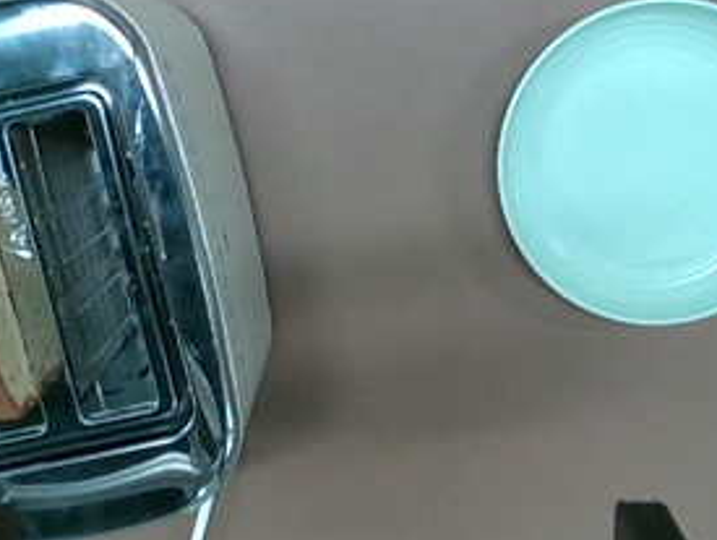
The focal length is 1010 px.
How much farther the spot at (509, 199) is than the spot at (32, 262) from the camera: 15.4 cm.
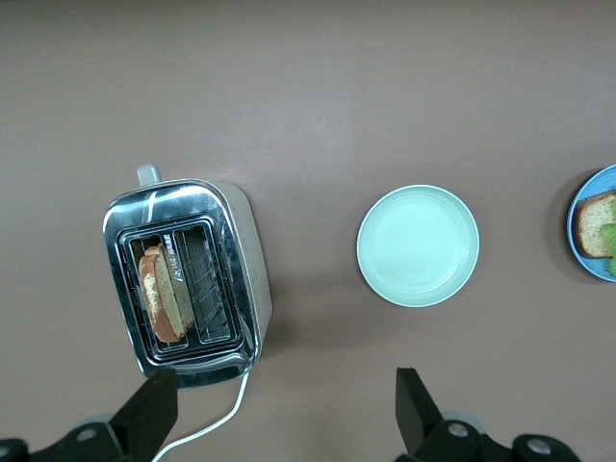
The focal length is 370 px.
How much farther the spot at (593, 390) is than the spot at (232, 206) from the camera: 20.1 cm.
